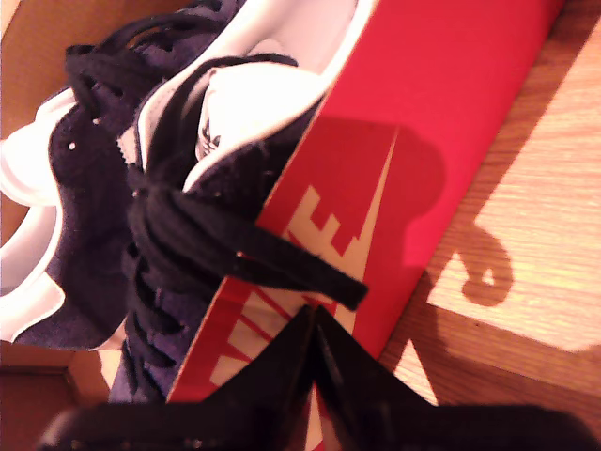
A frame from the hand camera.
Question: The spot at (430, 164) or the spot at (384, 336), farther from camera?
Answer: The spot at (384, 336)

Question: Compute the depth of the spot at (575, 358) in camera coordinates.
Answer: Approximately 13.1 centimetres

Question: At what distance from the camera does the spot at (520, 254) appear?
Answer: Approximately 15.0 centimetres

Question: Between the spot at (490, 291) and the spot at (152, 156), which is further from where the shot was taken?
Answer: The spot at (490, 291)

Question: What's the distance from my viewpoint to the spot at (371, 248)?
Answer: Approximately 13.9 centimetres

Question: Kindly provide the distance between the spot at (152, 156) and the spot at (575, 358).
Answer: Approximately 14.2 centimetres

